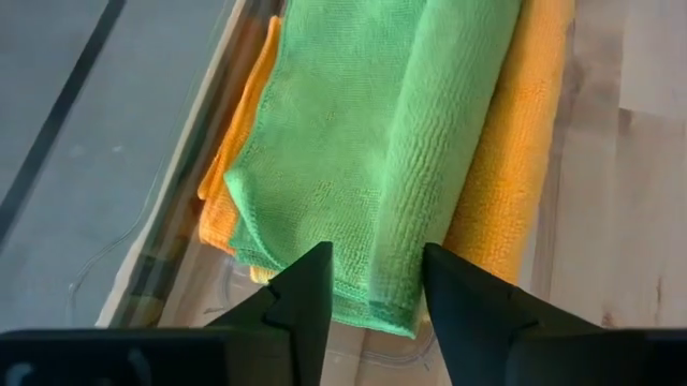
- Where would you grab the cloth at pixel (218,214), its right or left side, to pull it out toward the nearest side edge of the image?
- Left.
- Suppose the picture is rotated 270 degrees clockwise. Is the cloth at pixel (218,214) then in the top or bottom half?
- Bottom.
